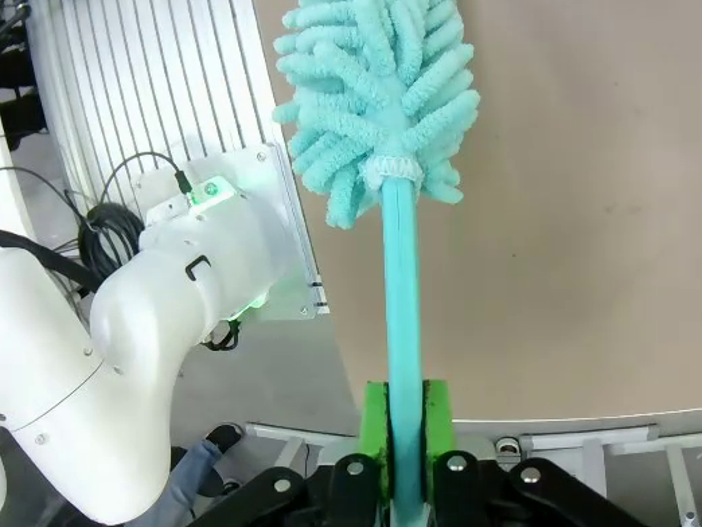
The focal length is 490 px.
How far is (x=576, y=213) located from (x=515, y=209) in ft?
0.17

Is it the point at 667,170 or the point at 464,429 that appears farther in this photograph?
the point at 464,429

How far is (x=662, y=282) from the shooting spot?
362 millimetres

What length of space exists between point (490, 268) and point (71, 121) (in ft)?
2.17

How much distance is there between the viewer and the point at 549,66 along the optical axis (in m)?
0.32

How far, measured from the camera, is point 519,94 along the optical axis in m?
0.34

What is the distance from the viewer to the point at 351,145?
140mm

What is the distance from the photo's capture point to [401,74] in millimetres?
135

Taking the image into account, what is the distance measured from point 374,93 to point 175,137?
555 mm

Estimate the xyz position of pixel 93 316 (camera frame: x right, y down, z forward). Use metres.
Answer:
(-0.249, 0.050, 0.422)

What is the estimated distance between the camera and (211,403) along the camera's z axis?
6.537 feet

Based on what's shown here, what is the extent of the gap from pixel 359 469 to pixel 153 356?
35.6 cm

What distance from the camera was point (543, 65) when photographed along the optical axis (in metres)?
0.33

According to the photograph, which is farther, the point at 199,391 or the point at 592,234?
the point at 199,391

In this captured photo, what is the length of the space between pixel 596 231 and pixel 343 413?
153.4 centimetres

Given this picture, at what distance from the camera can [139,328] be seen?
0.41 m

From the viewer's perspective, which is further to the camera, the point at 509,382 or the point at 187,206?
the point at 187,206

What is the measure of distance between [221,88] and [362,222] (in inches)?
11.18

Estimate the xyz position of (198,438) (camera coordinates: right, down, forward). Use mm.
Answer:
(-738, 836, 2149)

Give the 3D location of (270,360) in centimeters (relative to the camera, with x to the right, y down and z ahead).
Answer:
(-29.9, 36.1, 176.6)

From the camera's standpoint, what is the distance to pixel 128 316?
1.361ft

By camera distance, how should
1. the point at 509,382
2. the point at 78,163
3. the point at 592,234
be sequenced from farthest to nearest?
the point at 78,163, the point at 509,382, the point at 592,234

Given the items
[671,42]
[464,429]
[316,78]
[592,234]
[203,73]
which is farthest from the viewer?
[464,429]
